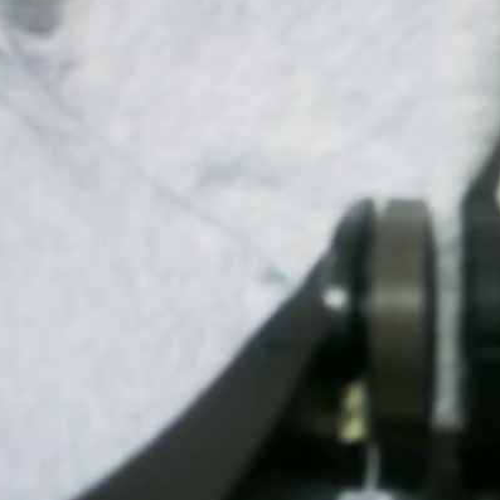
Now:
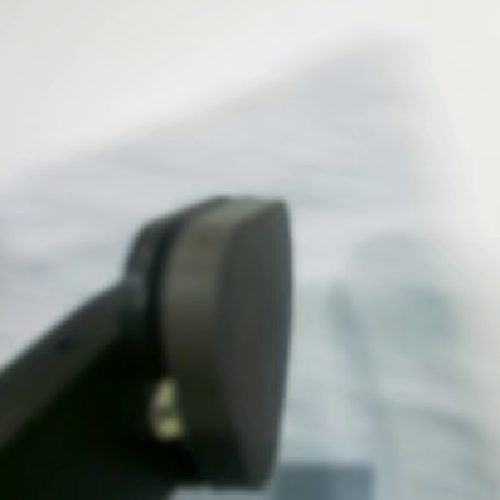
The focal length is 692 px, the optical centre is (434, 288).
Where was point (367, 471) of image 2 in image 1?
out of view
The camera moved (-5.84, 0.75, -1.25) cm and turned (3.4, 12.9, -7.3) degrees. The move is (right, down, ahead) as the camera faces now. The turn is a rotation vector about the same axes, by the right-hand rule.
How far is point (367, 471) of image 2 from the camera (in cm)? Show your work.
Match in image 1: out of view, so can't triangulate
Depth by eye ~ 12.5 cm
